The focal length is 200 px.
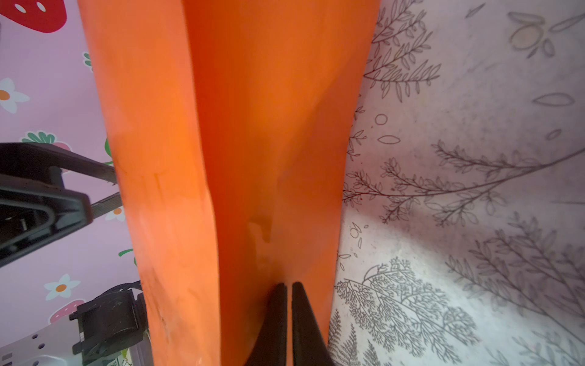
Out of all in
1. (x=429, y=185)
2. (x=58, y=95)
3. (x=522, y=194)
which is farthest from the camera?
(x=58, y=95)

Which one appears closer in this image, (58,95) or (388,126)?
(388,126)

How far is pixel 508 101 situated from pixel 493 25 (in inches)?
1.13

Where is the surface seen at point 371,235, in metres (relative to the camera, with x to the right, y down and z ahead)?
(0.051, 0.032, 0.126)

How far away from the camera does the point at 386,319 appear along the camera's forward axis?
127 millimetres

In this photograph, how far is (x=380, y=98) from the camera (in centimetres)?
11.3

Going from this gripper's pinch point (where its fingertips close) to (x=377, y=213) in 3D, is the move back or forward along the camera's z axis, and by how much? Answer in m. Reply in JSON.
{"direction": "forward", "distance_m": 0.027}

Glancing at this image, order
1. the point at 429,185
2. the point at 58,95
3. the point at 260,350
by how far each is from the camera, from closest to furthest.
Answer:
1. the point at 260,350
2. the point at 429,185
3. the point at 58,95

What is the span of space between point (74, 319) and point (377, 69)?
1.556ft

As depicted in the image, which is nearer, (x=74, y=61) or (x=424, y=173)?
(x=424, y=173)

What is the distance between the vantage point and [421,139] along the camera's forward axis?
102 mm

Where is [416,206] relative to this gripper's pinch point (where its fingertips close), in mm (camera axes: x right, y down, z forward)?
(66, -37, 13)

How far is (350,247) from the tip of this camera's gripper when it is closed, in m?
0.060

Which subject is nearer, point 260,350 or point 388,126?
point 260,350

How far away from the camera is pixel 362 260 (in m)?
0.134

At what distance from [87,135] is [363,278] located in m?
0.702

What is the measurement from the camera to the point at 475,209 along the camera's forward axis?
92mm

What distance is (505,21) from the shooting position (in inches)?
3.09

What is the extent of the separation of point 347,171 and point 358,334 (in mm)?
106

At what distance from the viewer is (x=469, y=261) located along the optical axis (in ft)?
0.313

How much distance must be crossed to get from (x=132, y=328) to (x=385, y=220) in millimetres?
442

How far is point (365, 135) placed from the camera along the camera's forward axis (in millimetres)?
121

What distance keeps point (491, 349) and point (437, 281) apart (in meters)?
0.031

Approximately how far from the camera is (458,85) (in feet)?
0.296

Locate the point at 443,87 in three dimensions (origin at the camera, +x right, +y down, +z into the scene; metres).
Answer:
(0.071, -0.039, 0.094)

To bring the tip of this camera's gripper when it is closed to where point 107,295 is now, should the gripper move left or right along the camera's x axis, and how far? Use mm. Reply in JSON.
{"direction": "left", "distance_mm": 304}

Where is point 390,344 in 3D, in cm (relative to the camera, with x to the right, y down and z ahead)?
(6.3, 9.6, 12.8)
